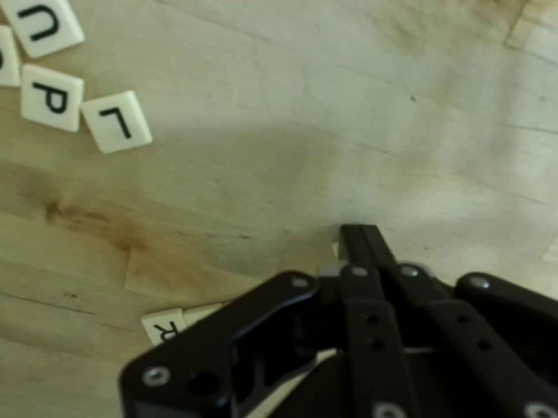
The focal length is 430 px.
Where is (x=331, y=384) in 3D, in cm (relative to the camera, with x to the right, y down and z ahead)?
(1.0, 3.5, 8.6)

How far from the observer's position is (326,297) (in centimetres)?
12.4

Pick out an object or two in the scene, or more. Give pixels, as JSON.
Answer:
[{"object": "letter tile", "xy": [335, 250]}]

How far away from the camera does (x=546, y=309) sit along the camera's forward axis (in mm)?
107

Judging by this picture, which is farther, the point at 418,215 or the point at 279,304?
the point at 418,215

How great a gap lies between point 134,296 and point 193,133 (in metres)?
0.081

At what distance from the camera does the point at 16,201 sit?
0.545 feet

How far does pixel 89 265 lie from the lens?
7.10 inches

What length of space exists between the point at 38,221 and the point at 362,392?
15.0 cm

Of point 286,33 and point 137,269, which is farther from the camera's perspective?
point 137,269

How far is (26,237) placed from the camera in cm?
17.4

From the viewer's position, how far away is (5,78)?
0.141 meters

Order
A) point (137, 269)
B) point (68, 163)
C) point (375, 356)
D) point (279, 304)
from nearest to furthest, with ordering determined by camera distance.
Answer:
1. point (375, 356)
2. point (279, 304)
3. point (68, 163)
4. point (137, 269)

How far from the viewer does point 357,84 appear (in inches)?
5.75

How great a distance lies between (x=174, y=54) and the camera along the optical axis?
141 millimetres

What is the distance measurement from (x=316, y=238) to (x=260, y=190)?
0.103ft

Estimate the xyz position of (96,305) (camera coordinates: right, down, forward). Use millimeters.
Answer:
(-82, 43, 190)

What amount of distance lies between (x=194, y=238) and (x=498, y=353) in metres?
0.120
